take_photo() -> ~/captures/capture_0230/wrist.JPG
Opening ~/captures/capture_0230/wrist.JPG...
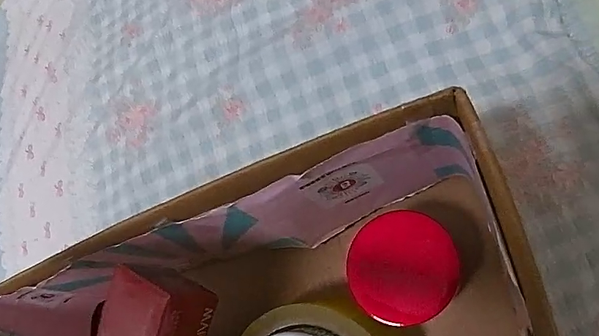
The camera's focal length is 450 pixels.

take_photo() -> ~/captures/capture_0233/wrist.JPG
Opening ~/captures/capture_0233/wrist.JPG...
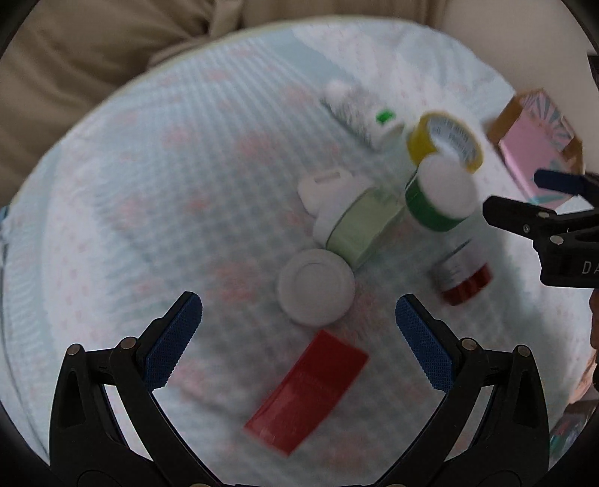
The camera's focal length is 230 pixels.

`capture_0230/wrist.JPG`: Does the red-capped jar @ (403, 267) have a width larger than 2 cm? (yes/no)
Yes
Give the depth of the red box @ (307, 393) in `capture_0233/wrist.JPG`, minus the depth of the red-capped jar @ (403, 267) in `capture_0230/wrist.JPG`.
-6.7 cm
